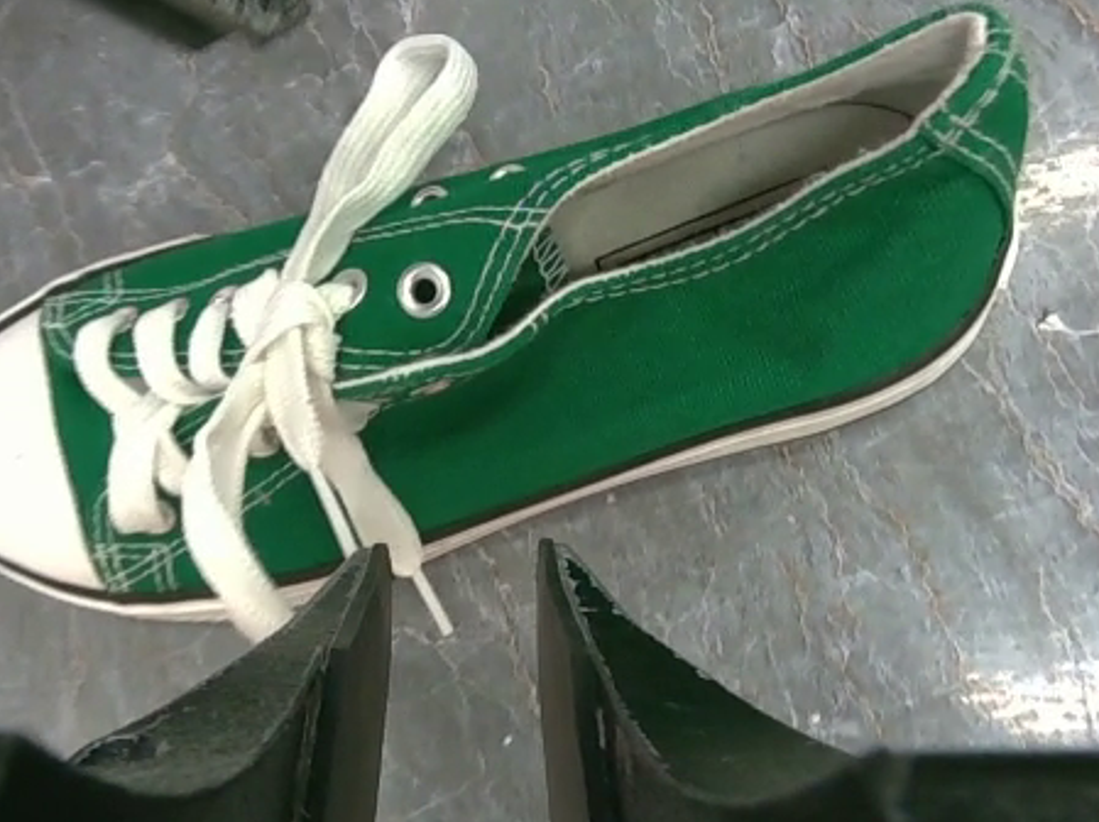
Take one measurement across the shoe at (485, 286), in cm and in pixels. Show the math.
Actual size ≈ 9.2 cm
Opposite edges: (377, 72), (589, 493)
Apparent size = √((589 − 377)² + (493 − 72)²) = 471 px
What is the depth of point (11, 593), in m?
0.282
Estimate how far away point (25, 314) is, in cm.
23.6
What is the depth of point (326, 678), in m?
0.094
